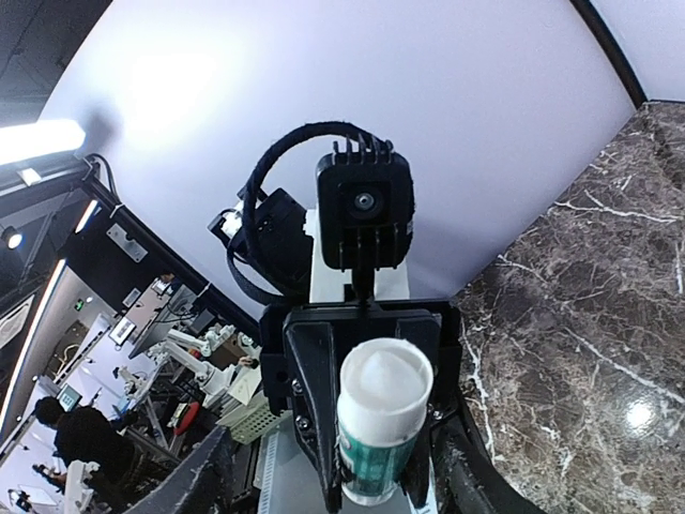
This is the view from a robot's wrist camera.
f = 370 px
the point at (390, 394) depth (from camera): 0.08 meters
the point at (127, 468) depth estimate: 1.81 meters
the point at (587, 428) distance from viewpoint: 0.31 meters
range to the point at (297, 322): 0.16 meters
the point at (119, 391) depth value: 3.12 meters
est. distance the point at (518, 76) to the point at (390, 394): 0.74 meters
